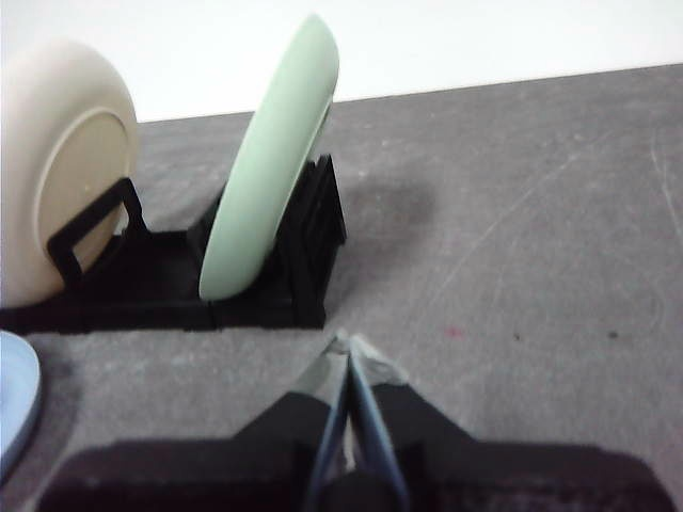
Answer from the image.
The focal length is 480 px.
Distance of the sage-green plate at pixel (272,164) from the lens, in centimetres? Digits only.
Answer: 23.6
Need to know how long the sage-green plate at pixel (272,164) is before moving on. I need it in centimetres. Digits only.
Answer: 17.4
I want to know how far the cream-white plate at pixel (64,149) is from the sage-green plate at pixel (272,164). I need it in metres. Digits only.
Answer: 0.160
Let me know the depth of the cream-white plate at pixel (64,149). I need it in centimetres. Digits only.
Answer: 30.5
